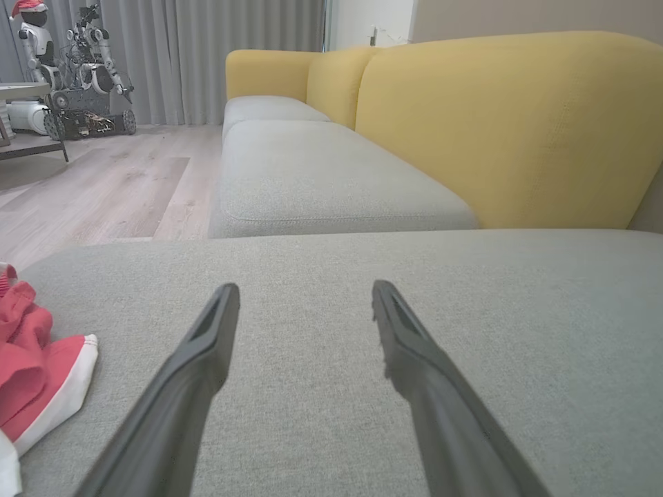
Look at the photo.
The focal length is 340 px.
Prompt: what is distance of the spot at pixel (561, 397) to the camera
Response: roughly 253 mm

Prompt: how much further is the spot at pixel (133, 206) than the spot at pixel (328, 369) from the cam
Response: roughly 1205 mm

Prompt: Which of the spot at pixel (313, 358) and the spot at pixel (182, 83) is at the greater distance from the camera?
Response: the spot at pixel (182, 83)

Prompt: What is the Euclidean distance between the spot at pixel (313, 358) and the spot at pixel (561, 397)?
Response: roughly 186 mm

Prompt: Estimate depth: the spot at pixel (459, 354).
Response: roughly 281 mm

